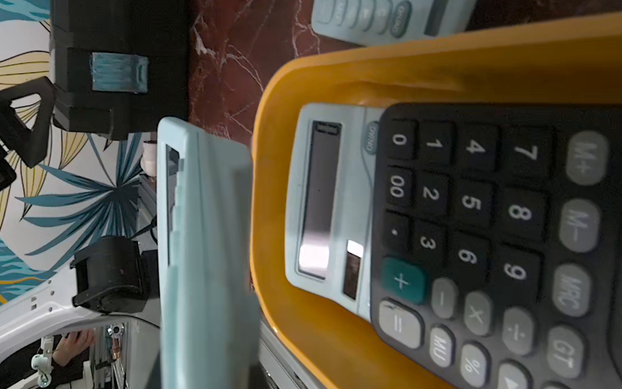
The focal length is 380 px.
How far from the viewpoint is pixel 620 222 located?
15.4 cm

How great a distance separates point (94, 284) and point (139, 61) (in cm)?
27.1

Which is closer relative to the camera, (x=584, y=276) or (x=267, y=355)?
(x=584, y=276)

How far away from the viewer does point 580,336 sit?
16.6 cm

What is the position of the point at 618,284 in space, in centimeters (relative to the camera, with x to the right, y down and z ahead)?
(9.5, 2.5, 15.6)

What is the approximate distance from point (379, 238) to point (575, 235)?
8.0cm

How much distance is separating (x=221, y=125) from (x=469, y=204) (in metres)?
0.325

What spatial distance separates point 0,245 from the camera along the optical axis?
62.7cm

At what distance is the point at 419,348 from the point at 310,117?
130 mm

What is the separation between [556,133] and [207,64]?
39.8 cm

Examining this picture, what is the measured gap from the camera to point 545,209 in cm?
16.5

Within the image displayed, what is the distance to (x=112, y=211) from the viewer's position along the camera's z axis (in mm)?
751

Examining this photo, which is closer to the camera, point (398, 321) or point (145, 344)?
point (398, 321)

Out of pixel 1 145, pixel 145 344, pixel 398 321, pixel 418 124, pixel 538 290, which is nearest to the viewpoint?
pixel 538 290

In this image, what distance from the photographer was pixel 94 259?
1.453ft

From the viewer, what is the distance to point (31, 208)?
643 millimetres

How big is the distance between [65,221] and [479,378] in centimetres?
75.5

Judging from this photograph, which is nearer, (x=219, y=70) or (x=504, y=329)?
(x=504, y=329)

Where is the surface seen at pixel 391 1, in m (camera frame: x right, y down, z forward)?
(0.043, -0.101, 0.222)

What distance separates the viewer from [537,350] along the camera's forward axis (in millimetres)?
177

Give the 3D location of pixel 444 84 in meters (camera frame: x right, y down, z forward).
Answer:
(0.060, -0.050, 0.198)

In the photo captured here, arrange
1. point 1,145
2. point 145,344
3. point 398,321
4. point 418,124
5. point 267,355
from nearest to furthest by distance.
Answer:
1. point 418,124
2. point 398,321
3. point 1,145
4. point 267,355
5. point 145,344

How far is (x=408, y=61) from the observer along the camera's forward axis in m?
0.175
